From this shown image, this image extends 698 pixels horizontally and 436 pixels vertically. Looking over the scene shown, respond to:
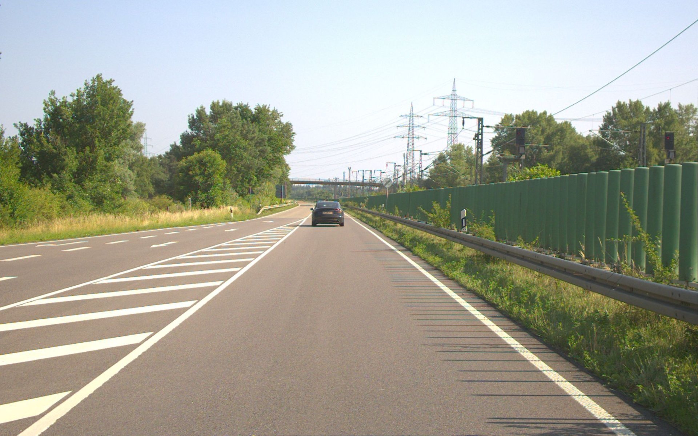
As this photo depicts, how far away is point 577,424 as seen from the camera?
8559 mm

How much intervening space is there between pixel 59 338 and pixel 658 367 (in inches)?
255

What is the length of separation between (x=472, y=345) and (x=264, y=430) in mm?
5213

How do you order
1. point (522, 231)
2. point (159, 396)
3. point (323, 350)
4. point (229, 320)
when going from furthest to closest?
point (522, 231) > point (229, 320) > point (323, 350) > point (159, 396)

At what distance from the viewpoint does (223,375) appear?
10638 millimetres

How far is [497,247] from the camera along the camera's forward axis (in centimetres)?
2620

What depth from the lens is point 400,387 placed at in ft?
33.1

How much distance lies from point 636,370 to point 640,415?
1.75 m

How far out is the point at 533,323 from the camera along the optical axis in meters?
15.2

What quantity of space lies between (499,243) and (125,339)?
13706mm

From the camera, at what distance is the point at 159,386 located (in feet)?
33.0

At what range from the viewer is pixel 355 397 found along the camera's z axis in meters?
9.56

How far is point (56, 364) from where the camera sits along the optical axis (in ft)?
37.2

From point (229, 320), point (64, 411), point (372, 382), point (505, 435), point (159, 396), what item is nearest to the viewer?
point (505, 435)

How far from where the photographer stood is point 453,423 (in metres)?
8.54

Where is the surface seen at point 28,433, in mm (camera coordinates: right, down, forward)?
(-2049, 1406, 8015)

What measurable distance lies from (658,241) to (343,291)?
7943 mm

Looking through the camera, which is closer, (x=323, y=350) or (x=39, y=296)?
(x=323, y=350)

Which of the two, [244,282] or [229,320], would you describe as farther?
[244,282]

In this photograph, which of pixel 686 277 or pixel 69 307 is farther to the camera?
pixel 69 307

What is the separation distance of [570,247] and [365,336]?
6335 mm

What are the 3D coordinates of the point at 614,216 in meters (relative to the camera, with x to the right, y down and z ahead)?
(3.53, 0.03, 16.44)

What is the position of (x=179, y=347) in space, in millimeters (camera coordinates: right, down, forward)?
(-1697, 1348, 12630)
